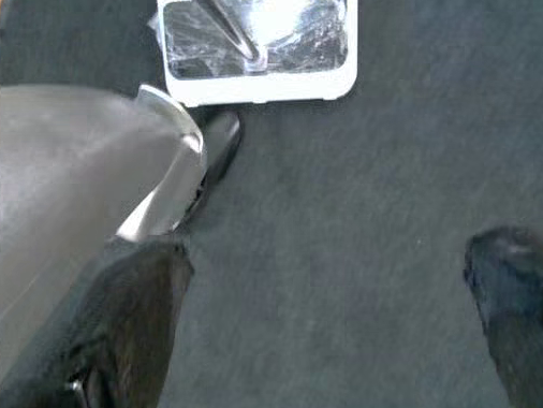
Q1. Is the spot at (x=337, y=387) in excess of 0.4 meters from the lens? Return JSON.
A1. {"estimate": true}

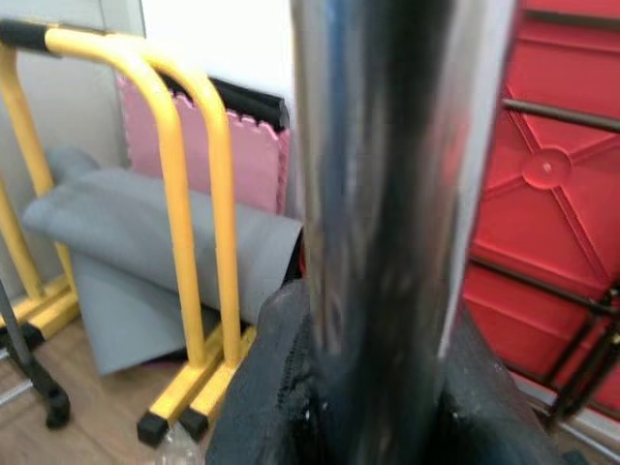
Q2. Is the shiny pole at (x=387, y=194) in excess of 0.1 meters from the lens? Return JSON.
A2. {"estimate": false}

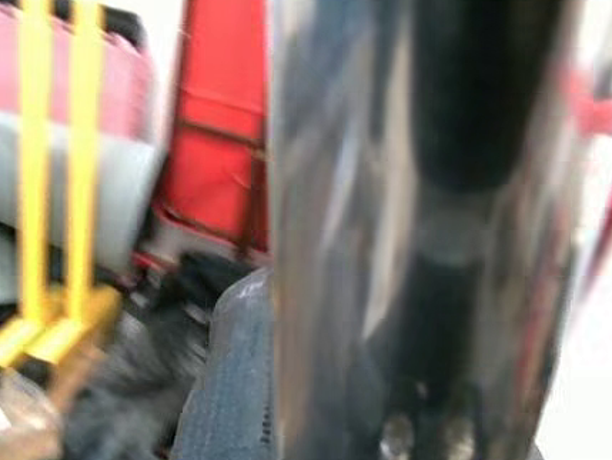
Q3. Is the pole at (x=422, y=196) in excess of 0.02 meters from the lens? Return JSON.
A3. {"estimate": true}

